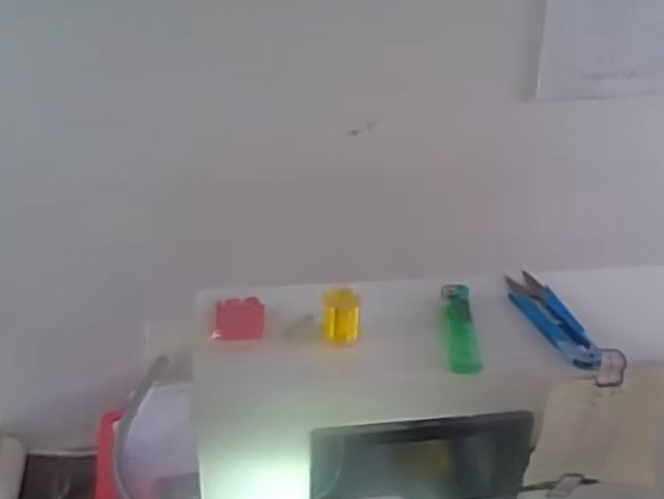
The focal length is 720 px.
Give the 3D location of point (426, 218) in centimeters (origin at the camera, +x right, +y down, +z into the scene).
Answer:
(10.4, -3.4, 78.2)

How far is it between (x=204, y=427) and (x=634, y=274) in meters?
0.31

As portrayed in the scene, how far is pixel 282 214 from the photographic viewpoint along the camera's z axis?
730 millimetres

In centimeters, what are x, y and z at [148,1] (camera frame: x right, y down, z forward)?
(-15.1, -20.5, 59.1)

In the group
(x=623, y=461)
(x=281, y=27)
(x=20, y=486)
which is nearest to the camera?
(x=623, y=461)

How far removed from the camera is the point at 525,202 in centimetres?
77.9

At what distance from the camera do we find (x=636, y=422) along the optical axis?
464 millimetres

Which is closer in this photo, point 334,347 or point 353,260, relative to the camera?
point 334,347

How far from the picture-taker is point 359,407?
450 millimetres

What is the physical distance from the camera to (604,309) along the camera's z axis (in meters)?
0.47

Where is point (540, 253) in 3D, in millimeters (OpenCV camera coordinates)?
(231, 4, 787)

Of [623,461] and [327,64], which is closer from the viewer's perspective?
[623,461]

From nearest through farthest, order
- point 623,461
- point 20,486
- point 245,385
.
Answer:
point 245,385 < point 623,461 < point 20,486

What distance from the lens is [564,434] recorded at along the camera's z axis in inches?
18.06

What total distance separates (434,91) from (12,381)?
1.729 ft

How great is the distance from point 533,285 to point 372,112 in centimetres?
30.4

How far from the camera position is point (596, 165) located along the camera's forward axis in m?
0.75

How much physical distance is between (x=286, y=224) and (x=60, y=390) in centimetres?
29.5

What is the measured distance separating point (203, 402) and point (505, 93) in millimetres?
481

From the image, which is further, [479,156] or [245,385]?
[479,156]

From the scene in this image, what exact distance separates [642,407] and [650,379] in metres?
0.02

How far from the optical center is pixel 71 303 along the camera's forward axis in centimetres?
74.4

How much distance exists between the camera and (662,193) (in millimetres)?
745
